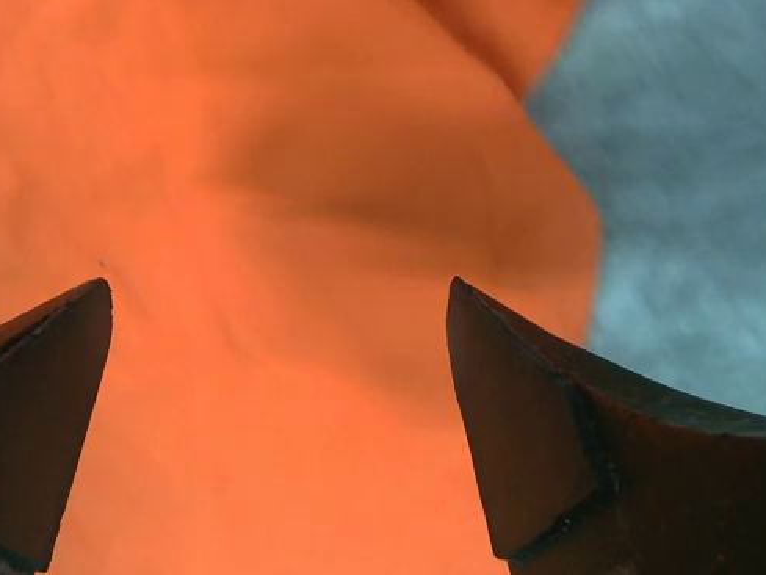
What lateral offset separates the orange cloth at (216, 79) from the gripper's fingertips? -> 19 millimeters to the left
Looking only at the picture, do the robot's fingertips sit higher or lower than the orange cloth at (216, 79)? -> lower
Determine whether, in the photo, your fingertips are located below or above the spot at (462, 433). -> above
